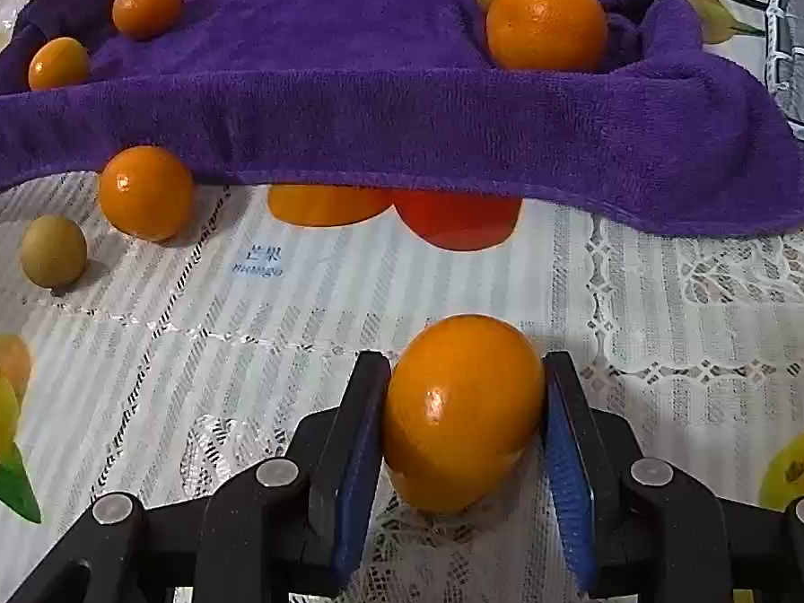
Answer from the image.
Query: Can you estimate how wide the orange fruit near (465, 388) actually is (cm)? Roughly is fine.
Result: roughly 3 centimeters
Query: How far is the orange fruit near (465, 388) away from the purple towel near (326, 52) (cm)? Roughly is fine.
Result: approx 17 centimeters
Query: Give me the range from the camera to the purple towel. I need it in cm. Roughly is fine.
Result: About 22 centimeters.
